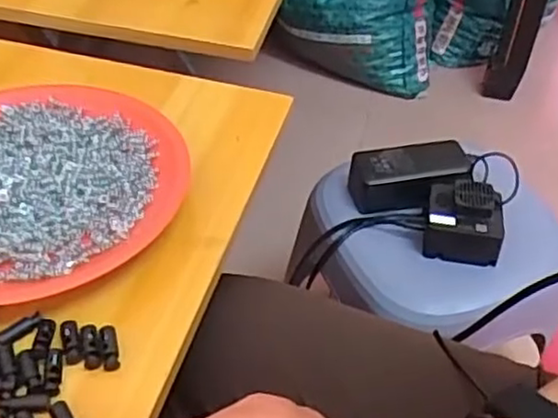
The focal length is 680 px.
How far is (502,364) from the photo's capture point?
0.483m

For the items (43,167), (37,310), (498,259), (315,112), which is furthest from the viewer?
(315,112)

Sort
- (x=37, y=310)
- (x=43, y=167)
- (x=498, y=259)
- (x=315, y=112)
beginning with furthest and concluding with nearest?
1. (x=315, y=112)
2. (x=498, y=259)
3. (x=43, y=167)
4. (x=37, y=310)

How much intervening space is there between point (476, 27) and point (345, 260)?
0.947 m

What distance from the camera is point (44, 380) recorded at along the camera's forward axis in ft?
1.213

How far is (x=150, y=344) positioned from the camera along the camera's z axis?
0.391 m

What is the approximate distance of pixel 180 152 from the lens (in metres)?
0.487

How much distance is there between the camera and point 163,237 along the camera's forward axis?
1.427 ft

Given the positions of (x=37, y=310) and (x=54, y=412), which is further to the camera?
(x=37, y=310)

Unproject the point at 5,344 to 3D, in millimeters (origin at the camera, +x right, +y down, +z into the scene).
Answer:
(-144, 71, 386)

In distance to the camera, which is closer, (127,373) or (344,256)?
(127,373)

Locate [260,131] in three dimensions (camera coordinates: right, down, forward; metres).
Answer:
(-0.013, -0.061, 0.533)

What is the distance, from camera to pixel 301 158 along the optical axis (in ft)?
4.736

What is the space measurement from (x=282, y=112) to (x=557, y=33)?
1.217 metres

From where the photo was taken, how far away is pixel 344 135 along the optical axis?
145.3cm

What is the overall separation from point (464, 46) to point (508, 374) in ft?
3.765

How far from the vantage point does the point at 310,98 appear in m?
1.412

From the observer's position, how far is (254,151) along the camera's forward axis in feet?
1.693

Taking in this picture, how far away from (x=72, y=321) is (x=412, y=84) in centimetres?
114.7

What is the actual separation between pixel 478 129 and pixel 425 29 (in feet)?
0.855

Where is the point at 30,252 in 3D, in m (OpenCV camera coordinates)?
(-0.146, 0.025, 0.424)

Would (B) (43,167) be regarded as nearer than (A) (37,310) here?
No

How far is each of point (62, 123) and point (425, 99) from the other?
1.075m
